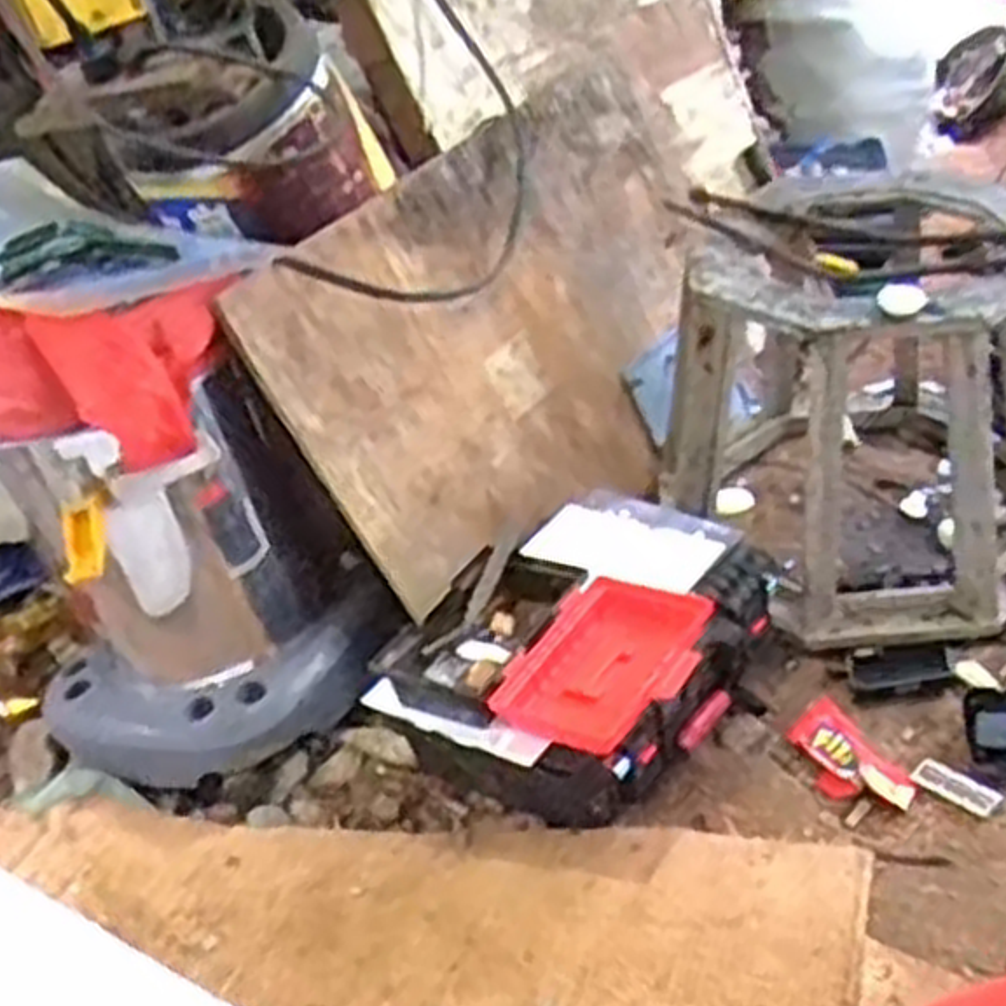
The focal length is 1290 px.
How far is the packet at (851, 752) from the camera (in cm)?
129.9
